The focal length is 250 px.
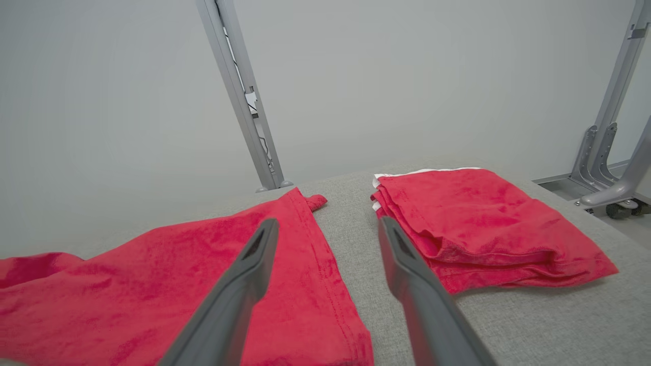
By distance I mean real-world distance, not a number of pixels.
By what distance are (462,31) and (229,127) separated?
61.0cm

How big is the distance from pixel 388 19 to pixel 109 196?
847 mm

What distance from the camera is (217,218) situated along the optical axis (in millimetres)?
279

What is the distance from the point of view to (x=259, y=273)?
0.08 meters

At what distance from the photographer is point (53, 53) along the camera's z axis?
0.51m

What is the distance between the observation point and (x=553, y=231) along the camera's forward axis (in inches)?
7.85

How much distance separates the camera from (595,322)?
165mm

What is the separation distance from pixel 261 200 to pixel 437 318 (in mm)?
356

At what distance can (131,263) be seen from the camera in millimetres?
233

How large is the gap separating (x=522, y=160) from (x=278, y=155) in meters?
0.76

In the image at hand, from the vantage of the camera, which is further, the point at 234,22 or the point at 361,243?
the point at 234,22

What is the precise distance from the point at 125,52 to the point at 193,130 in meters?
0.21

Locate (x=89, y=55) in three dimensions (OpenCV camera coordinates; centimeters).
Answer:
(-50.9, -27.9, 52.3)

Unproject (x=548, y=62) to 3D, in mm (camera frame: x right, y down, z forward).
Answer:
(593, -318, 631)

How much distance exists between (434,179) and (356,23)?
0.45 m

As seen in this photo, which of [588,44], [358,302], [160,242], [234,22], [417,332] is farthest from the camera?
[588,44]

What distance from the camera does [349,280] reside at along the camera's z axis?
0.22m

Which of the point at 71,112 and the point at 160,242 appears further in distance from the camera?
the point at 71,112

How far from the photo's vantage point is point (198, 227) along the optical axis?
10.60 inches

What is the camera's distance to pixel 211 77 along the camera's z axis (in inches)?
22.71

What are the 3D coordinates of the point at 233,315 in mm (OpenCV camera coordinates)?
(-23, 34, 64)

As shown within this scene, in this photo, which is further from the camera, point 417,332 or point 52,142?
point 52,142

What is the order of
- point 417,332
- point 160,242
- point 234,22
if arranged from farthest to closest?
point 234,22 → point 160,242 → point 417,332
